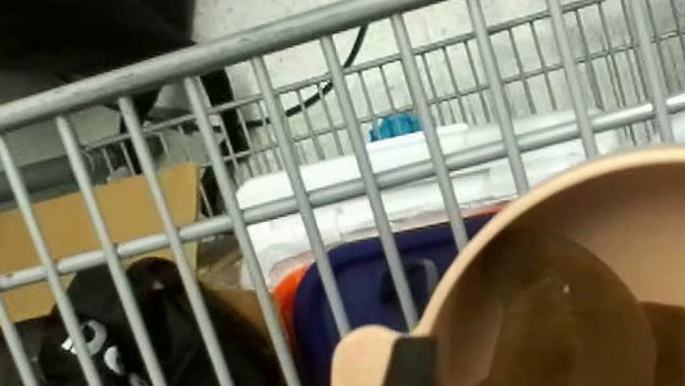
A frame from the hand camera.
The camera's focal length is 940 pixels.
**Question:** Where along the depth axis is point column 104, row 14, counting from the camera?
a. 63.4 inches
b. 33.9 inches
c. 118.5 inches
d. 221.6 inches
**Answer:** b. 33.9 inches

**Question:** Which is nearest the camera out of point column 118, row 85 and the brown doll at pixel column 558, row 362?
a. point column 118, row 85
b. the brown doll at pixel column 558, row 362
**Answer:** b. the brown doll at pixel column 558, row 362

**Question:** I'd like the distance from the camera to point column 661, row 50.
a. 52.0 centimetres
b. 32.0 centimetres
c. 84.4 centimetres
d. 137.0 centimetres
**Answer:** c. 84.4 centimetres

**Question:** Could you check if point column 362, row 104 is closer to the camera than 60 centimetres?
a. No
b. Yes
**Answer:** a. No

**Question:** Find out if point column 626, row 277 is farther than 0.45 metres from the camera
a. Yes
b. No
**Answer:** b. No

